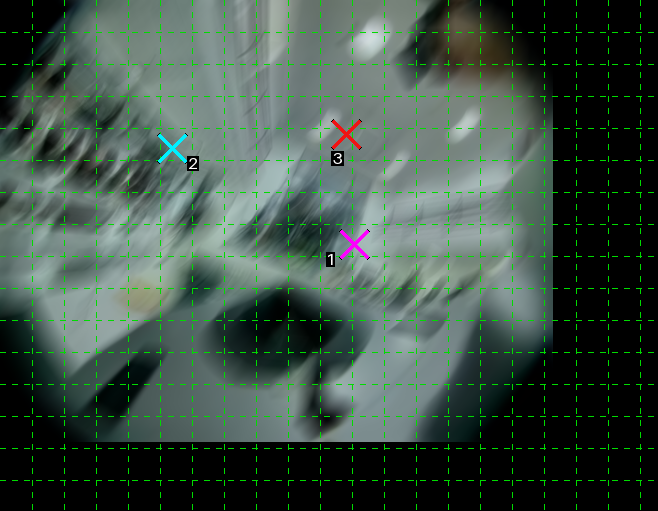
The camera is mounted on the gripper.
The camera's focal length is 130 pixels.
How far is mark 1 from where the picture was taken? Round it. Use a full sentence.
Relative to the camera, mark 1 sits at a depth of 4.5 meters.

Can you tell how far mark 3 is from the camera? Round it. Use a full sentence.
In this image, the depth of mark 3 is roughly 3.7 meters.

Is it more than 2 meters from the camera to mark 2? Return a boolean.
false

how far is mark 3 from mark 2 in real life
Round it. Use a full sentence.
Mark 2 and mark 3 sit about 4.8 meters from each other.

